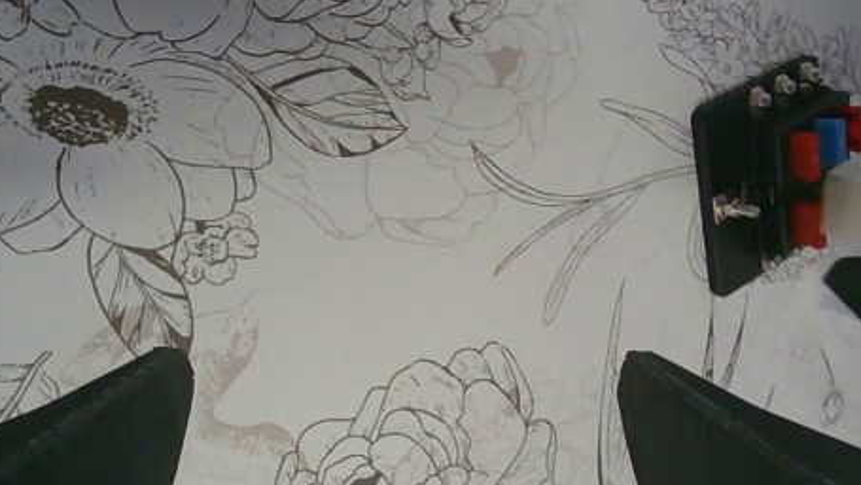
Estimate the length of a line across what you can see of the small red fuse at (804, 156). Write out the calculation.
Physical size ≈ 1.9 cm
Endpoints: (802, 131), (806, 180)
Apparent size = √((806 - 802)² + (180 - 131)²) = 49 px
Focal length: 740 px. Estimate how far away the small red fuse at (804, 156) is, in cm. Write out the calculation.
Depth = focal length × physical size / apparent size = 740 × 1.9 / 49 = 28.7 cm
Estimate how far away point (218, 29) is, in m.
0.196
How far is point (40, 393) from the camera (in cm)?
20.0
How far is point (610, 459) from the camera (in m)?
0.322
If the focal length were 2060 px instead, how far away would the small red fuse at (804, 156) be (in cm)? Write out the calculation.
Depth = focal length × physical size / apparent size = 2060 × 1.9 / 49 = 79.9 cm
